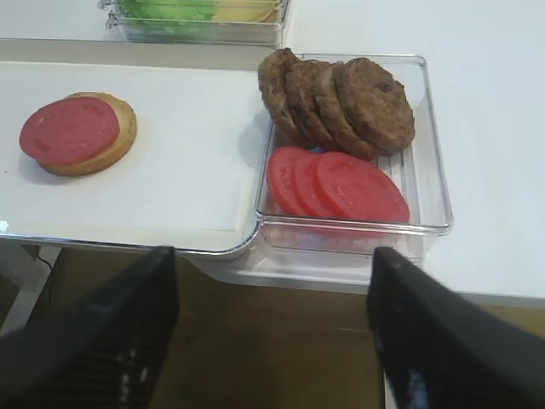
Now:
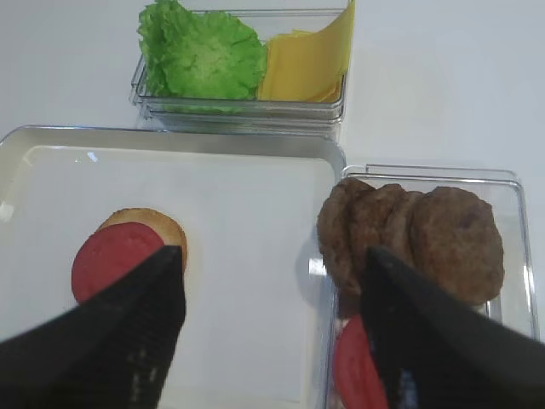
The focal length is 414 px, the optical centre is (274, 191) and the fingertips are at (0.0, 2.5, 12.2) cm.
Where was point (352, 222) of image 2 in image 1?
[288, 71]
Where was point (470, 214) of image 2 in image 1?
[385, 84]
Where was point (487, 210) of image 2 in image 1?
[400, 87]
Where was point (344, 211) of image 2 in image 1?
[282, 65]
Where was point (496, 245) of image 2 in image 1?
[408, 113]
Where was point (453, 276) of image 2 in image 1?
[371, 111]
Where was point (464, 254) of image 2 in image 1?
[381, 106]
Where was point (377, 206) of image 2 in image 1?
[309, 66]
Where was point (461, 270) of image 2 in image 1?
[378, 113]
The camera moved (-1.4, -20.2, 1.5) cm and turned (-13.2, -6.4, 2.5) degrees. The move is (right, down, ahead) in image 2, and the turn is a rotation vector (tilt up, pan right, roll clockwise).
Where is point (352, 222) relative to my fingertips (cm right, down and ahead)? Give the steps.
In image 1: (288, 71)
Lens distortion: small
Without the rotation = (288, 71) rotated by (13.2, 6.4, -2.5) degrees = (331, -46)
Disparity in y = -46 - 222 = -268 px
Pixels from centre = -46 - 191 = -237 px
Depth = (focal length * move down - pixels from centre * move ahead) / disparity = (414 * (-20.2) - (-237) * 1.5) / (-268) = (-8362.8 - (-355.5)) / (-268) = -8007.3 / (-268) = 29.9 cm
Right of the camera = (x - centre x) * depth / focal length = (352 - 274) * 29.9 / 414 = 5.6 cm
Down from the camera = (y - centre y) * depth / focal length = (222 - 191) * 29.9 / 414 = 2.2 cm
From the fingertips = (right, down, depth) - fingertips = (5.6, 2.2, 29.9) - (0.0, 2.5, 12.2) = (5.6, -0.3, 17.7) cm
Between the fingers? no
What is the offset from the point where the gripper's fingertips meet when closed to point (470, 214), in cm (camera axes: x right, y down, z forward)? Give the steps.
In image 1: (385, 84)
Lens distortion: small
Without the rotation = (385, 84) rotated by (13.2, 6.4, -2.5) degrees = (442, -40)
Disparity in y = -40 - 214 = -254 px
Pixels from centre = -40 - 191 = -231 px
Depth = (focal length * move down - pixels from centre * move ahead) / disparity = (414 * (-20.2) - (-231) * 1.5) / (-254) = (-8362.8 - (-346.5)) / (-254) = -8016.3 / (-254) = 31.6 cm
Right of the camera ~ 14.7 cm
Down from the camera ~ 1.7 cm
From the fingertips = (right, down, depth) - fingertips = (14.7, 1.7, 31.6) - (0.0, 2.5, 12.2) = (14.7, -0.8, 19.4) cm
Between the fingers? no
